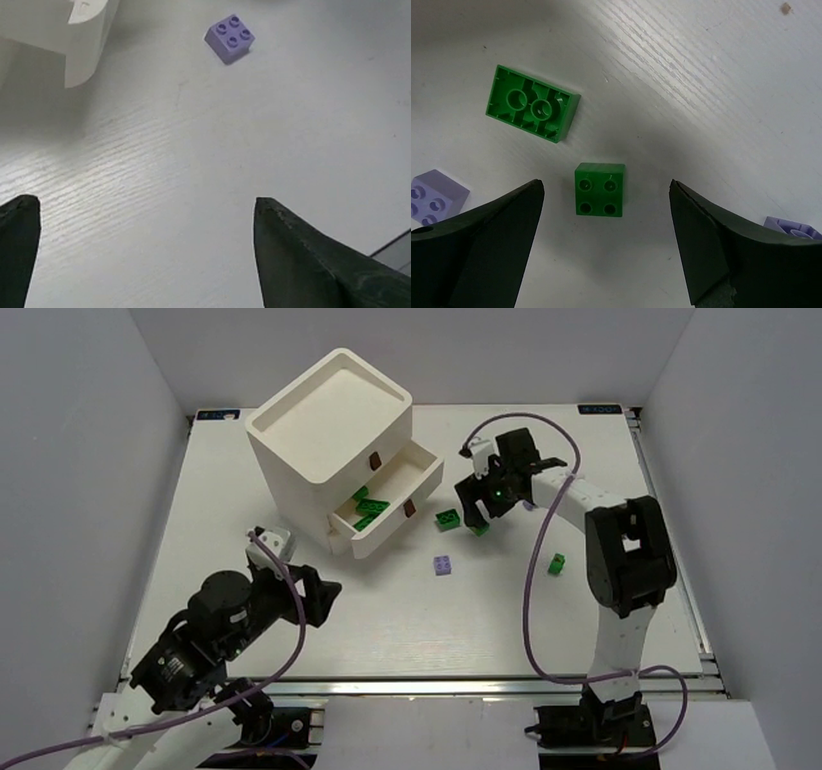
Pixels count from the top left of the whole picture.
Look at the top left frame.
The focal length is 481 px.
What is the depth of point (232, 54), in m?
0.439
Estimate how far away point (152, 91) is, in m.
0.424
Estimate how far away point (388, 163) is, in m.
0.445
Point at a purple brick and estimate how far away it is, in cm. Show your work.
Pixel: (231, 38)
Edges: (214, 51), (246, 25)
Span in pixels = √((246 - 214)² + (51 - 25)²) = 41 px
True span ≈ 3.7 cm
Distance = focal length · true span / span in pixels = 481 · 3.7 / 41 = 43.4 cm
